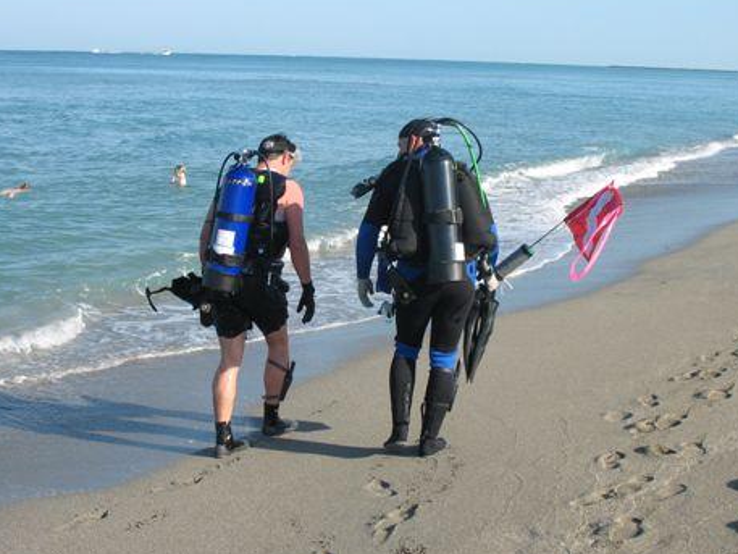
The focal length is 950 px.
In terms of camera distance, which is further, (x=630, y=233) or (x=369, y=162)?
(x=369, y=162)

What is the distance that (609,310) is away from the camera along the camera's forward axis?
908cm

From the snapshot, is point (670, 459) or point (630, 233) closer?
point (670, 459)

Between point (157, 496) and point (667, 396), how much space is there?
10.8 ft

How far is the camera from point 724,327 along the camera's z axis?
8.08 meters

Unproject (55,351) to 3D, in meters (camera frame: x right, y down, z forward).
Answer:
(-2.76, 0.66, 8.35)

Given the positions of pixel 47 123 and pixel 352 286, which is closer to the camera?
pixel 352 286

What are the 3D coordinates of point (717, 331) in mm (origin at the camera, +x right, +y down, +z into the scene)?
(2882, 453, 7950)

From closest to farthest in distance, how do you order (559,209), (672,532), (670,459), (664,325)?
(672,532), (670,459), (664,325), (559,209)

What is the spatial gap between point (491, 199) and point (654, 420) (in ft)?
44.4

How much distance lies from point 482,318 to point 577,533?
1.63 m

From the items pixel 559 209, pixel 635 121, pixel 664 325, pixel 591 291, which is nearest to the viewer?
pixel 664 325

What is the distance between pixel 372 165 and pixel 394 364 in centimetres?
1886

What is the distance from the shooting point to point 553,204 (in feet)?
59.1

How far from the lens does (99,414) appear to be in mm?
6705

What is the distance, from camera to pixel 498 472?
16.7 feet

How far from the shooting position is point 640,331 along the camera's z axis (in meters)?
8.17

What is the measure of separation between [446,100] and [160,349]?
176ft

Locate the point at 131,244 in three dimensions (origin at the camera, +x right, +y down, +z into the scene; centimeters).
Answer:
(-334, -45, 1332)

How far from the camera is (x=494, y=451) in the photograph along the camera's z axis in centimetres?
546

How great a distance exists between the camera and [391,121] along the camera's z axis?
39.8 meters

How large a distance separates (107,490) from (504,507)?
88.8 inches

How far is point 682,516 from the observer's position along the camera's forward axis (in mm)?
4238
